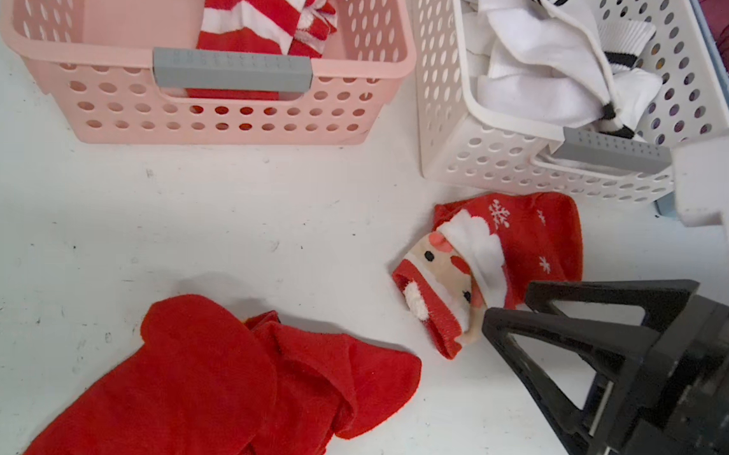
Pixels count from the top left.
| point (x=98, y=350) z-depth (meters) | 0.23 |
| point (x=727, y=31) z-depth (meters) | 0.41 |
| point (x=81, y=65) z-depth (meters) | 0.20 |
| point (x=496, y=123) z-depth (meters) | 0.26 |
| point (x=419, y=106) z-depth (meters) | 0.36 |
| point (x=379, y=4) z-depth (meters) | 0.30 |
